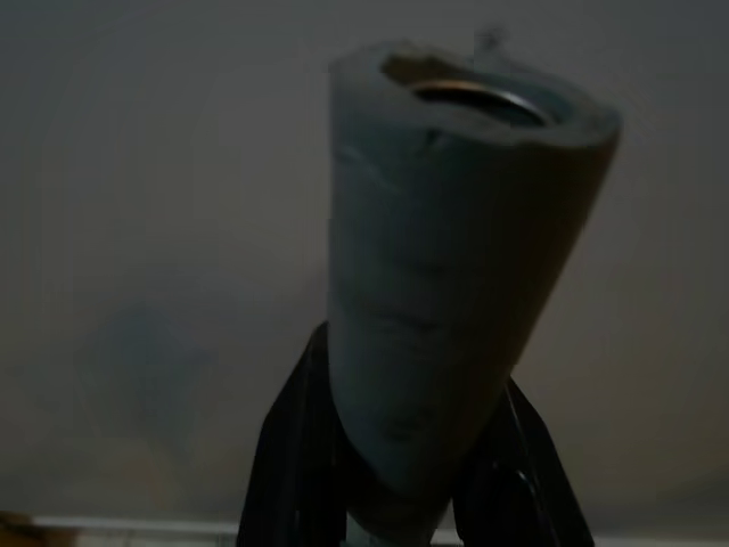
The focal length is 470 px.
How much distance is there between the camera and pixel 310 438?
63 millimetres

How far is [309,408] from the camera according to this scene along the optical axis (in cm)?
6.7

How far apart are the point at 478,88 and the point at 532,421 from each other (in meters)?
0.051

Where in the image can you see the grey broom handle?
[450,286]

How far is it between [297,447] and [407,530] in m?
0.032

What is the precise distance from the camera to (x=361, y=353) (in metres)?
0.060

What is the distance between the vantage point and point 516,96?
0.070 metres

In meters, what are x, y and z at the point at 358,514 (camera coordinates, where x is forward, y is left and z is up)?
(0.078, 0.002, -0.041)

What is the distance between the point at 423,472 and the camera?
68mm

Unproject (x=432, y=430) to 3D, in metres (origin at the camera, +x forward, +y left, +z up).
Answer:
(0.062, -0.009, -0.021)

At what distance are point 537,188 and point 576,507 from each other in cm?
4.4

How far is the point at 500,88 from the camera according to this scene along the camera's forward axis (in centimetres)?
7.1

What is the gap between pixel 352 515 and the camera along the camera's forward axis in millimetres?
79

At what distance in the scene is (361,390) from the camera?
0.203 feet

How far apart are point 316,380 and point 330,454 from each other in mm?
12
